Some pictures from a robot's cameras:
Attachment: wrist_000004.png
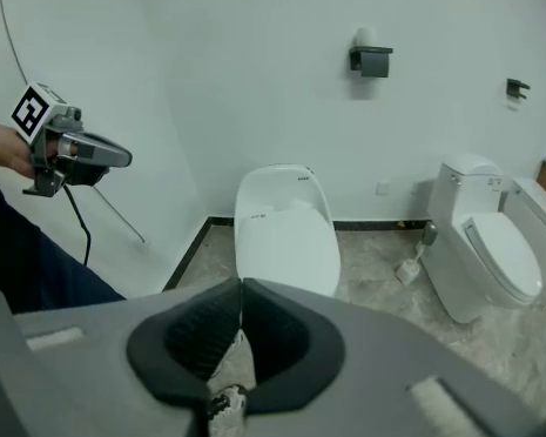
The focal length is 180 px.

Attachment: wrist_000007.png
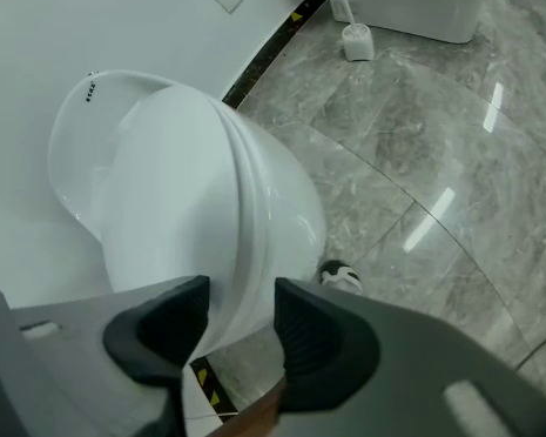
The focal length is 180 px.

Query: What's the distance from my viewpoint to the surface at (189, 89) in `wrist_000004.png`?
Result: The surface at (189, 89) in `wrist_000004.png` lies at roughly 77.4 centimetres from the camera.
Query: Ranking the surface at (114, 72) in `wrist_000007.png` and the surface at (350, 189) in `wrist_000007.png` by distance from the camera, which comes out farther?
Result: Measured from the camera, the farther of the surface at (114, 72) in `wrist_000007.png` and the surface at (350, 189) in `wrist_000007.png` is the surface at (350, 189) in `wrist_000007.png`.
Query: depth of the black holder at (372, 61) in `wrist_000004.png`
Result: The black holder at (372, 61) in `wrist_000004.png` has a depth from the camera of 55.8 centimetres.
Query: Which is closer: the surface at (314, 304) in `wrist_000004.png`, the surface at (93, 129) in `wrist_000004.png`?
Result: For the surface at (314, 304) in `wrist_000004.png` versus the surface at (93, 129) in `wrist_000004.png`, closer to the camera is the surface at (314, 304) in `wrist_000004.png`.
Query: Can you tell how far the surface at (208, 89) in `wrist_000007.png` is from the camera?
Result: The distance between the camera and the surface at (208, 89) in `wrist_000007.png` comes out to 60.0 centimetres.
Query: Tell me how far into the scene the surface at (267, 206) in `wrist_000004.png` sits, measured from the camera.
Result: The distance between the lens and the surface at (267, 206) in `wrist_000004.png` is 83.4 centimetres.
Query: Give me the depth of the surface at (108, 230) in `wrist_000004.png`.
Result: The distance from the camera to the surface at (108, 230) in `wrist_000004.png` is 58.2 centimetres.
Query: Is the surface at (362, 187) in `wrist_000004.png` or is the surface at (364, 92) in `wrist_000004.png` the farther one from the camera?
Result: Comparing the surface at (364, 92) in `wrist_000004.png` and the surface at (362, 187) in `wrist_000004.png`, the more distant object is the surface at (362, 187) in `wrist_000004.png`.
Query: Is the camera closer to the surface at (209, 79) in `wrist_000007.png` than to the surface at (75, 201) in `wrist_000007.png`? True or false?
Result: False.
